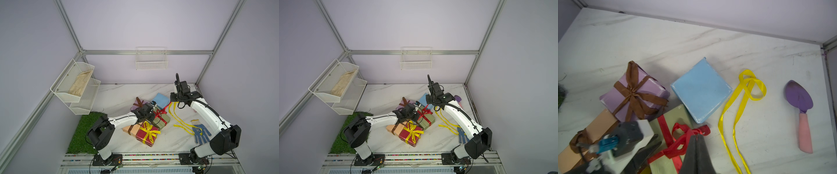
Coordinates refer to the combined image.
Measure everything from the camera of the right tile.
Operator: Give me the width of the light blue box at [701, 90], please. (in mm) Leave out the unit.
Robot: 129
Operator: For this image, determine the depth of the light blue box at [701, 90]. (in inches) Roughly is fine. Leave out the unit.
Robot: 11
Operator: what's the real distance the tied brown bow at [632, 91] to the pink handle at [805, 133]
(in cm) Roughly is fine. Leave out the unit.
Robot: 51
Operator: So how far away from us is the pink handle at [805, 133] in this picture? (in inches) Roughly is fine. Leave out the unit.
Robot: 11
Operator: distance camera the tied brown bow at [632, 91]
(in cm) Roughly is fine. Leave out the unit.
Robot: 27
